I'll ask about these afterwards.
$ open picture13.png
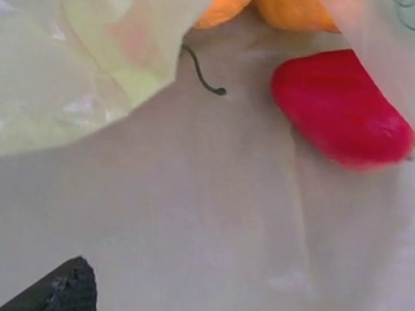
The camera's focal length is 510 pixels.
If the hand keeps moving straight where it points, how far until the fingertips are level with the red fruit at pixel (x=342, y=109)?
Roughly 13.8 cm.
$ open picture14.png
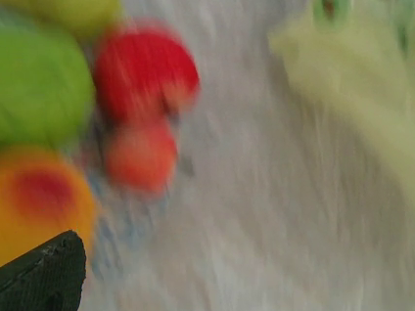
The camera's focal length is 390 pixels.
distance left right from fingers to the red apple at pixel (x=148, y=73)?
7.0 cm left.
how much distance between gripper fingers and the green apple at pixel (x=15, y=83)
Roughly 14.4 cm.
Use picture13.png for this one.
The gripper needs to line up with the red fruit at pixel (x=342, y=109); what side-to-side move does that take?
3.4 cm right.
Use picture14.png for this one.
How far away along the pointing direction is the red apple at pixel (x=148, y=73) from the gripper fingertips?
Roughly 14.3 cm.
